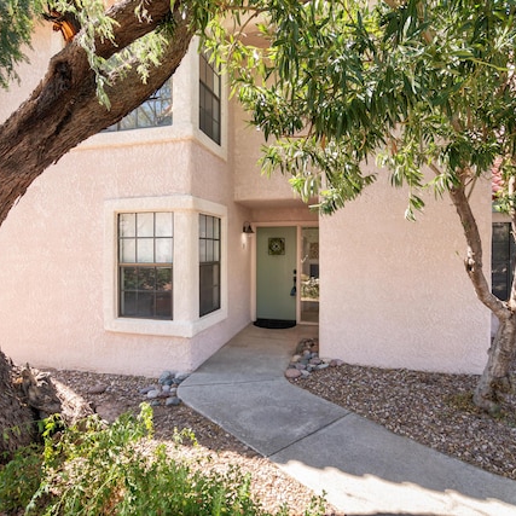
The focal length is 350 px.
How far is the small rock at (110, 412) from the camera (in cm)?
469.9
